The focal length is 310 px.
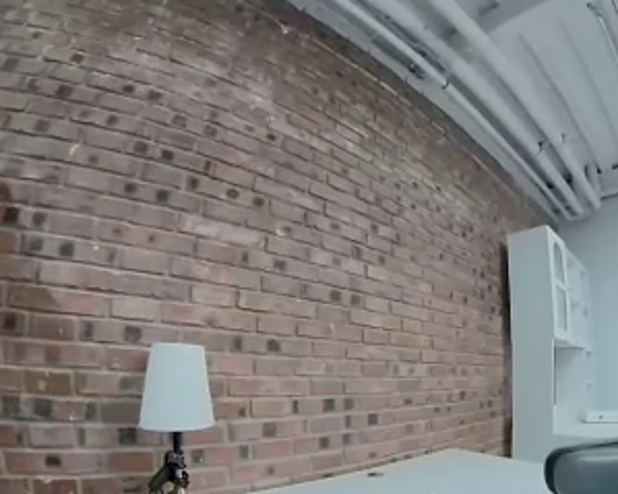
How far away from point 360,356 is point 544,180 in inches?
89.22

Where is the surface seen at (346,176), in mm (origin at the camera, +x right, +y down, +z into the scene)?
(135, -273, 1258)

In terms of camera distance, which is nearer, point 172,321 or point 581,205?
point 172,321

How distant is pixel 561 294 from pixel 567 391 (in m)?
0.784

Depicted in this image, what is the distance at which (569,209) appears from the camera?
2350 millimetres

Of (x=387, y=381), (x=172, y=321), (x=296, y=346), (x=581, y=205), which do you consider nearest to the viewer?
(x=172, y=321)

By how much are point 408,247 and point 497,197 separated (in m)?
1.077

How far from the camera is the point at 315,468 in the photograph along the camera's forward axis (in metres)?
0.826

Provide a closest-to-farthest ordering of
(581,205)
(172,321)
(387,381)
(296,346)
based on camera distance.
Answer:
(172,321)
(296,346)
(387,381)
(581,205)

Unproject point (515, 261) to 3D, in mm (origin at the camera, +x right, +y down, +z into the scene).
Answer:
(1208, 26, 1622)

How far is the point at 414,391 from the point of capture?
3.620ft

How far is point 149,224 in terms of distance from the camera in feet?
2.858

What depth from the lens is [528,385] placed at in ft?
4.187

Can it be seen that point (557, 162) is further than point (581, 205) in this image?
No

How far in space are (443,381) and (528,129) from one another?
175.7cm

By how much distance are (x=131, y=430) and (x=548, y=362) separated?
178.0 centimetres

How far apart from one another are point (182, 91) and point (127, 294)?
63.4cm

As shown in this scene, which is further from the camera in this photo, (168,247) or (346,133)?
(346,133)

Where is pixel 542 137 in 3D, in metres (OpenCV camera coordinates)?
(1.499, -0.868, 1.810)

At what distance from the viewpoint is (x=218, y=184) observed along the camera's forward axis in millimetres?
998

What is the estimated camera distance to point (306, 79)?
4.302 ft

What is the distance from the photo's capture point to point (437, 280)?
1.360 m

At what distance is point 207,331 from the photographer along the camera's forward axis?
0.850 metres
